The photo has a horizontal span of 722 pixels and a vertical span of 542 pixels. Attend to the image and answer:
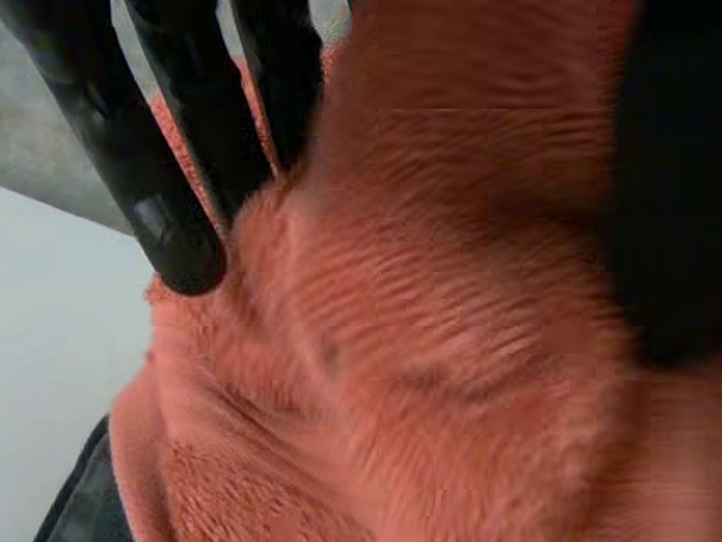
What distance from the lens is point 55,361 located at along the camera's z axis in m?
0.348

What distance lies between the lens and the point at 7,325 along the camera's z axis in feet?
1.158

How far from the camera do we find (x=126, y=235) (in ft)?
1.612

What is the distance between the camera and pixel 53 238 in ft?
1.455

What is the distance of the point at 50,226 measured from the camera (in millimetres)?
457

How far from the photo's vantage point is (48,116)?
0.465 metres

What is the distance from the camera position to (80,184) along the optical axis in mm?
483
